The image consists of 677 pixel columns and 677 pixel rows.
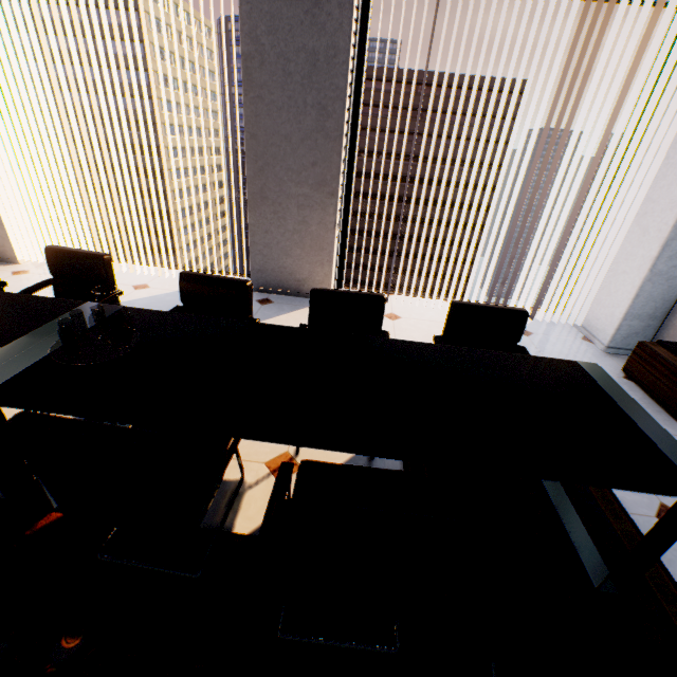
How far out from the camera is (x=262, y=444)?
6.97 ft

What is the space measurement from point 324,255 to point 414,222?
191ft

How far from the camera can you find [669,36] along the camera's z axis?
3113 millimetres

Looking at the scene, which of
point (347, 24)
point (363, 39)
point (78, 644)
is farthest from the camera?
point (363, 39)

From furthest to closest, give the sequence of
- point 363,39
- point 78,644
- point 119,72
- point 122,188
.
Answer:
point 122,188 > point 119,72 > point 363,39 > point 78,644

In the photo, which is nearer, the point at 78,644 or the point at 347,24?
the point at 78,644

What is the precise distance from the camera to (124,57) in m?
51.6

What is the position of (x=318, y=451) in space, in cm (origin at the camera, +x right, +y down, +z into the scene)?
(-12, 71, 212)

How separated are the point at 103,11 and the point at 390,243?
178ft

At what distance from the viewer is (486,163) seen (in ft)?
172

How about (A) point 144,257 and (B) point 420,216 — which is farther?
(A) point 144,257

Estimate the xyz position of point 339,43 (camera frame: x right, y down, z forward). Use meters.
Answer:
(0.00, -2.59, 2.97)

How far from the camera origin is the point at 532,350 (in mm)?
3504

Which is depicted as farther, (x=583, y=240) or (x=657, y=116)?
(x=583, y=240)

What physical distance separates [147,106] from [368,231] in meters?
40.8

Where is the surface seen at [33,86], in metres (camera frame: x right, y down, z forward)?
(-49.22, -40.69, 54.59)

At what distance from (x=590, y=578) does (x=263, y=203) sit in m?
3.89

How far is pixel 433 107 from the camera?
49.5m

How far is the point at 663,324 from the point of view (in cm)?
340

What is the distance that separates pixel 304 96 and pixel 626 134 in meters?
3.31

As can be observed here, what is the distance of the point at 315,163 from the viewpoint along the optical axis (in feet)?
11.3

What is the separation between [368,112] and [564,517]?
196 feet

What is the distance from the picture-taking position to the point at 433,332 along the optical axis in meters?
3.66
